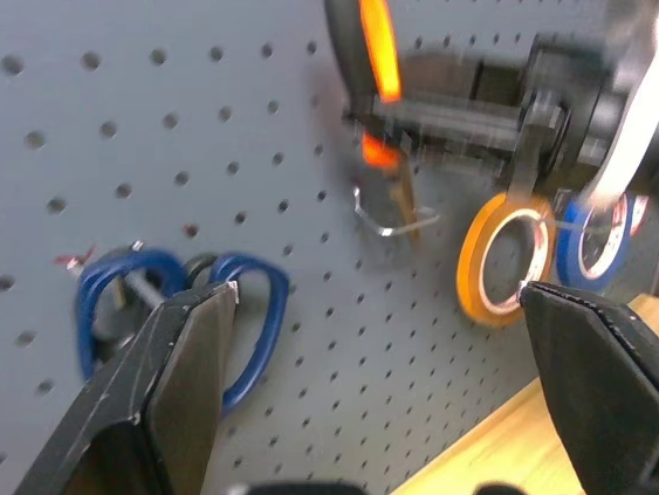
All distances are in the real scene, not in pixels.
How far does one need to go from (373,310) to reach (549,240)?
0.558 ft

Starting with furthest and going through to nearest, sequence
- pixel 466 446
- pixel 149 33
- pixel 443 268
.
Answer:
pixel 466 446 → pixel 443 268 → pixel 149 33

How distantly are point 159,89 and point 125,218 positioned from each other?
0.055 meters

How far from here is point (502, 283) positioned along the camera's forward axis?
14.90 inches

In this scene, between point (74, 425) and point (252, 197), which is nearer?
point (74, 425)

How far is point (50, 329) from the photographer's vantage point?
7.51 inches

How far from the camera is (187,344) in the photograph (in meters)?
0.076

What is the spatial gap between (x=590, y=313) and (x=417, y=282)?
0.235 meters

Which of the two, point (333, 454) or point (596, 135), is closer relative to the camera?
point (596, 135)

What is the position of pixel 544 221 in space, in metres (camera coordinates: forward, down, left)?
(0.360, -0.020, -0.170)

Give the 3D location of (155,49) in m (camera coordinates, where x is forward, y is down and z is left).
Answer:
(0.183, -0.078, 0.068)

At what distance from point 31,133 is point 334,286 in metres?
0.165

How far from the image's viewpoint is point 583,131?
0.149m

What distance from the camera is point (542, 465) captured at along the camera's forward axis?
39.2cm

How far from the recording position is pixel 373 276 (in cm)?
28.9

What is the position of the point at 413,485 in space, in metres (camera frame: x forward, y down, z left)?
(0.381, 0.201, -0.071)

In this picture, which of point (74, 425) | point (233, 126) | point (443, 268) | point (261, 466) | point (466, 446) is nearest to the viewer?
point (74, 425)

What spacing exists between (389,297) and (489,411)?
0.223 m

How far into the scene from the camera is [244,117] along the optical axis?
0.212m

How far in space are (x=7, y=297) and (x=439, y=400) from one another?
1.034 feet

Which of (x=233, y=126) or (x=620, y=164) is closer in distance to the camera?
(x=620, y=164)

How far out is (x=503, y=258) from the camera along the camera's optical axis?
14.52 inches

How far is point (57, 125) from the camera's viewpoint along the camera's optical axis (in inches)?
6.77
